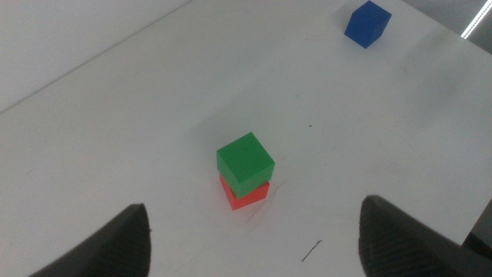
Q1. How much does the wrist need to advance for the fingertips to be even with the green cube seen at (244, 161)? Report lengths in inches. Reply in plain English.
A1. Projected onto the approach axis, the distance from the fingertips to the green cube seen at (244, 161) comes to 10.8 inches.

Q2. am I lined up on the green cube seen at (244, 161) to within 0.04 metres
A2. nope

